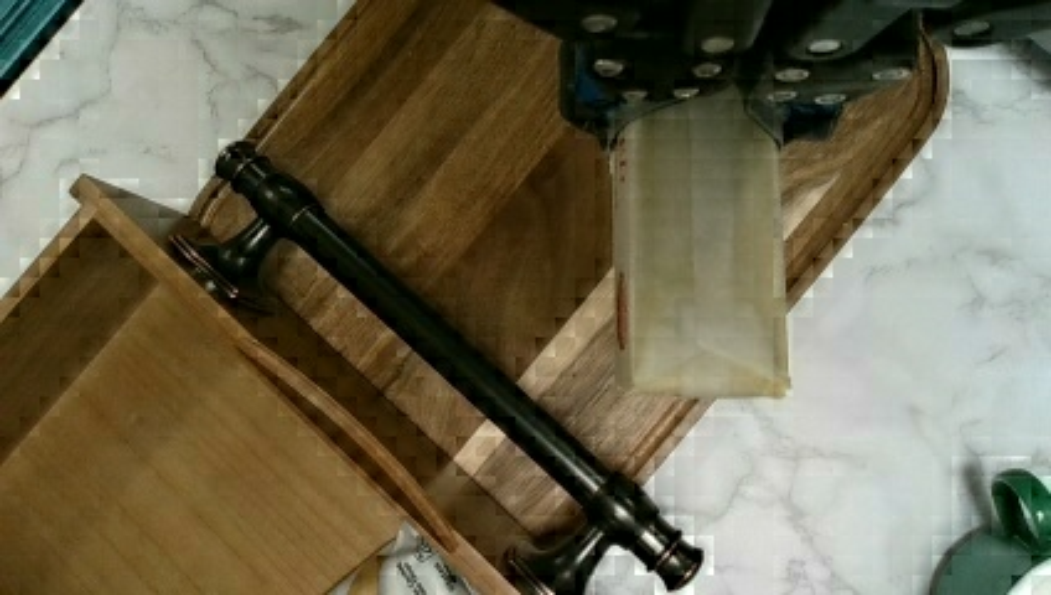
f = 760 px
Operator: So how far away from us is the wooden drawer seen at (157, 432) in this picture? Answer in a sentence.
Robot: The wooden drawer seen at (157, 432) has a depth from the camera of 44.1 cm.
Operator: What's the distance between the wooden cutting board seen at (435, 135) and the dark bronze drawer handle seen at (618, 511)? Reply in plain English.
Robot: Straight-line distance, the wooden cutting board seen at (435, 135) to the dark bronze drawer handle seen at (618, 511): 24.4 cm.
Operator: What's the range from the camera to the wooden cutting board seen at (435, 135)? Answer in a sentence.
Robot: The distance from the camera to the wooden cutting board seen at (435, 135) is 46.0 cm.
